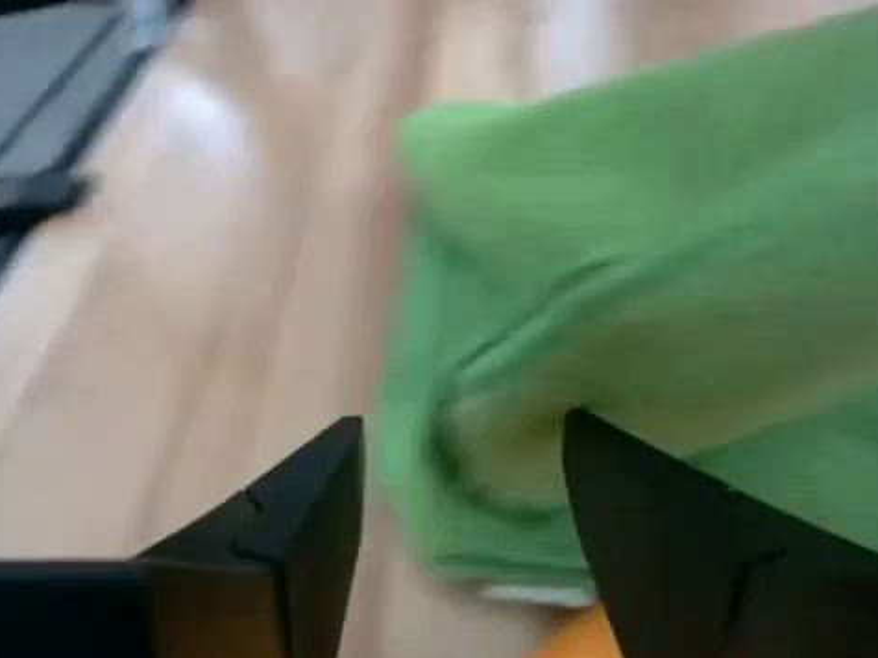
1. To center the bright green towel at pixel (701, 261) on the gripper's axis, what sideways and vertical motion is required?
You'd go 0.036 m right and 0.034 m up.
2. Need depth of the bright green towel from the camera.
Maybe 0.094 m.
